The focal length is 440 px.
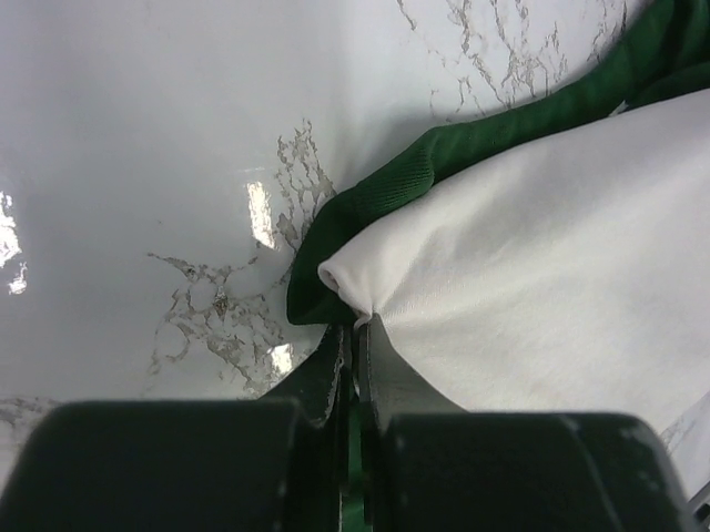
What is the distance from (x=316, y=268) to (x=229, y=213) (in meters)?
0.032

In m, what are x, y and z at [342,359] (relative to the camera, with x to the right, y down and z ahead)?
(-0.004, 0.021, 0.100)

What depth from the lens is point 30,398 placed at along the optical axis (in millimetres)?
111

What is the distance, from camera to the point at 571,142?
0.165 m

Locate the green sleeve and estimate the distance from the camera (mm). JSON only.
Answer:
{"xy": [411, 178], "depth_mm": 140}

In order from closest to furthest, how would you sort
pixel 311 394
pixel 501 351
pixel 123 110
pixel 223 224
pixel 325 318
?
pixel 311 394 < pixel 123 110 < pixel 223 224 < pixel 325 318 < pixel 501 351

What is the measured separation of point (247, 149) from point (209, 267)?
35 millimetres

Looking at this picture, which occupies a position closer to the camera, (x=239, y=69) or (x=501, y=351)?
(x=239, y=69)

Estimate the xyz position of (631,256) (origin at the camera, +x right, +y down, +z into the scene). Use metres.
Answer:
(0.125, -0.005, 0.199)

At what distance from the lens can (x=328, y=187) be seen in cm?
13.6

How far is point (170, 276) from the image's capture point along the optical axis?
11.9 cm

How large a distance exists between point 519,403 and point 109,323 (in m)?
0.169

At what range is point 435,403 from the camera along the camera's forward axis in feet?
0.249

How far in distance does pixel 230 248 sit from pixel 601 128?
0.148 metres

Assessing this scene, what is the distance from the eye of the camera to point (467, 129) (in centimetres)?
15.2

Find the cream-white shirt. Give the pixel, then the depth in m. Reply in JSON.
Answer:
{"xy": [533, 278], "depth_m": 0.175}

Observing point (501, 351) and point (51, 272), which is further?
point (501, 351)

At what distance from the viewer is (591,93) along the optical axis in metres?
0.176

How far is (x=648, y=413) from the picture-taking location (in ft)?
0.828
